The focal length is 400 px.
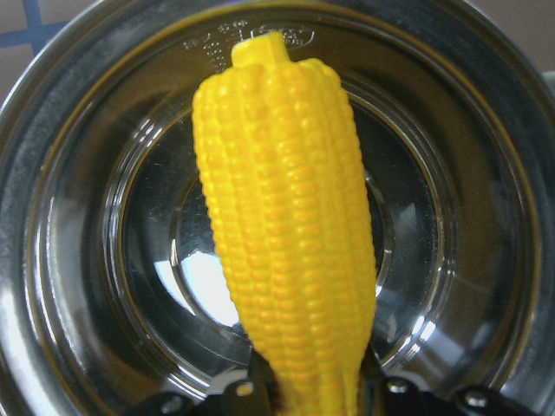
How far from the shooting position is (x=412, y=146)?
216 millimetres

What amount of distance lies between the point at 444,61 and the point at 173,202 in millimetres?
158

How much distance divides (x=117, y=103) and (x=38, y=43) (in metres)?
0.148

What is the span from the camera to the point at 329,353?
11.7cm

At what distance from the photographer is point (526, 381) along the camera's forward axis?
16.1cm

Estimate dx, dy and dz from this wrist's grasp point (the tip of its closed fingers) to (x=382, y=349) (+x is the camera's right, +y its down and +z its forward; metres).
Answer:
(0.047, 0.023, 0.070)

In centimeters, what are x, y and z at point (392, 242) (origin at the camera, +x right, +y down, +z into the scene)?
(6.8, 2.0, 24.2)

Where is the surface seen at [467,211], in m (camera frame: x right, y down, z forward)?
(0.093, 0.001, 0.199)

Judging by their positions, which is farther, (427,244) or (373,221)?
(373,221)

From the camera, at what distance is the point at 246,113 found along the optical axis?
0.349 ft

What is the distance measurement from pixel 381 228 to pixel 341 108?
14.2cm

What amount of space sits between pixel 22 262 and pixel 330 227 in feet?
0.426

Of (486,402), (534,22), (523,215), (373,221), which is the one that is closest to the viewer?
(486,402)

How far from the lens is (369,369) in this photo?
0.126 meters

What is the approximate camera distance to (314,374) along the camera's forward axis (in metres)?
0.118

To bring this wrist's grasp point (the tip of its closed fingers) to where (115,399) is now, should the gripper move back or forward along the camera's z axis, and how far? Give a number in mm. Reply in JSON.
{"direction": "forward", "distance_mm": 19}

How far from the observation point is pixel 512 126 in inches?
6.29

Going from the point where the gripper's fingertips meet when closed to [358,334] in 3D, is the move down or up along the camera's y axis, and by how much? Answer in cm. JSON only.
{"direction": "up", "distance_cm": 2.0}

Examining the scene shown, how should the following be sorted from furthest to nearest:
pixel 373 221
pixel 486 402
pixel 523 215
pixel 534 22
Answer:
pixel 534 22
pixel 373 221
pixel 523 215
pixel 486 402

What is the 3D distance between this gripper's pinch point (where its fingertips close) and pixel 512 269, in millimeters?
97

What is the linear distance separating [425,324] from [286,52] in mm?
167

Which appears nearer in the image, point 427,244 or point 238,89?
point 238,89

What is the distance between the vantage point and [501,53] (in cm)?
15.1

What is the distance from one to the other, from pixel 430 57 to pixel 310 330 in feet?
0.392

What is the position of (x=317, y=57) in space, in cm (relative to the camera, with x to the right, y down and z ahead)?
(1.7, -6.7, 17.8)

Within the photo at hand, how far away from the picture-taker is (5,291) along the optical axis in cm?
15.8

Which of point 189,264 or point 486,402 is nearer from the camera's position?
point 486,402
